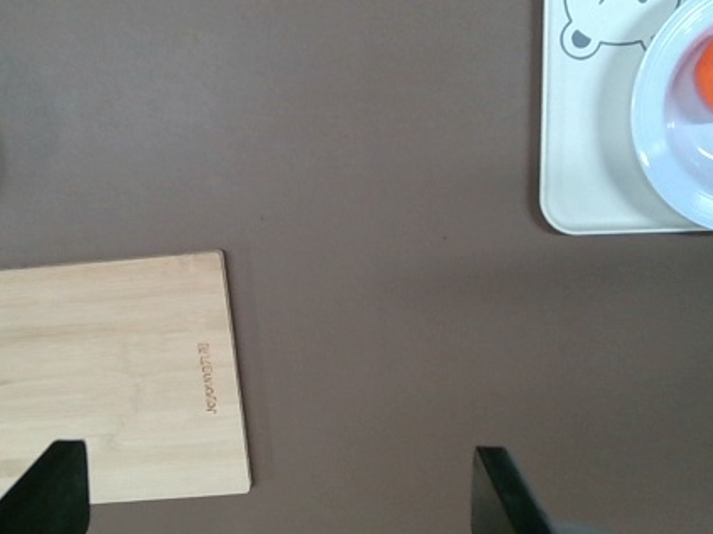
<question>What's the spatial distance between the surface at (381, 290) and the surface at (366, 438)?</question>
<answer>14.8 centimeters.</answer>
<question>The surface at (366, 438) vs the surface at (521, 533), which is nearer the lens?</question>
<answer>The surface at (521, 533).</answer>
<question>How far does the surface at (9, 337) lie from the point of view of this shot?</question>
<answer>59.6 centimeters.</answer>
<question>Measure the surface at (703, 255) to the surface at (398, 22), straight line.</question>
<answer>35.1 centimeters.</answer>
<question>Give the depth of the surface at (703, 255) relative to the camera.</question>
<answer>61.6 centimeters.</answer>
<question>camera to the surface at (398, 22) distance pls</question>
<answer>56.1 centimeters.</answer>
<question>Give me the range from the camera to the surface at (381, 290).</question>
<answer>61.2 centimeters.</answer>
